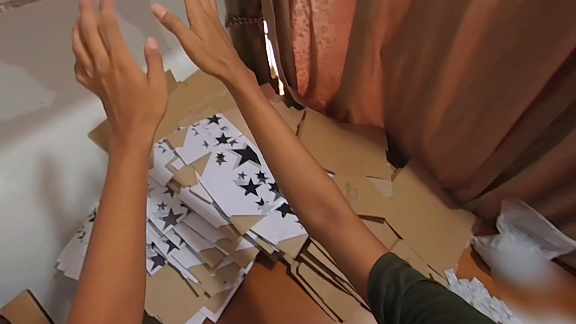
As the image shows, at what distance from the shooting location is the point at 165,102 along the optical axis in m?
0.36

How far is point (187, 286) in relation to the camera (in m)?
0.79

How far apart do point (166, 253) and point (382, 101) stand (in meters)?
0.81

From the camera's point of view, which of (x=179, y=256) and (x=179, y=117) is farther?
(x=179, y=117)

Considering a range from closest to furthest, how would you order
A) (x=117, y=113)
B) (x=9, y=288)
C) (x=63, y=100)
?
(x=117, y=113) → (x=63, y=100) → (x=9, y=288)

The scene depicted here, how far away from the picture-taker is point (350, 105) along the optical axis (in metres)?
1.02

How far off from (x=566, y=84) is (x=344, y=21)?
1.732 feet

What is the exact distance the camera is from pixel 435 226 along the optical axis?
2.924 feet

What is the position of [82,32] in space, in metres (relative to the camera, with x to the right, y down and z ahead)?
(-0.243, -0.154, 0.337)

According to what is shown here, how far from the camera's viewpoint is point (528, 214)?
79.3cm

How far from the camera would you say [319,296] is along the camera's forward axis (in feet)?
2.59

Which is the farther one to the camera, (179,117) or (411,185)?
(179,117)

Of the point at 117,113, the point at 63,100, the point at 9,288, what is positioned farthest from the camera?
the point at 9,288

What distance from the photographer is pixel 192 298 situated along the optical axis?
78.0cm

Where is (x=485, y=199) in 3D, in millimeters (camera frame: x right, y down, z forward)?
(616, 118, 868)

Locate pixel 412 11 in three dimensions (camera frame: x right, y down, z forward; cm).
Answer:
(29.1, -35.0, 65.4)

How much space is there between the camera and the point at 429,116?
773 millimetres

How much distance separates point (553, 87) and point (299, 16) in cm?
63.6

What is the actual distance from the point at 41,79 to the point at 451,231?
122.6cm

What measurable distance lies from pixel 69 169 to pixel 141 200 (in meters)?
0.64

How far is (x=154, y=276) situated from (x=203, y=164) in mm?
338

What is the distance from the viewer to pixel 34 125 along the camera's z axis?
71.5 cm

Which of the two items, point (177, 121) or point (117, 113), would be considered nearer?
point (117, 113)
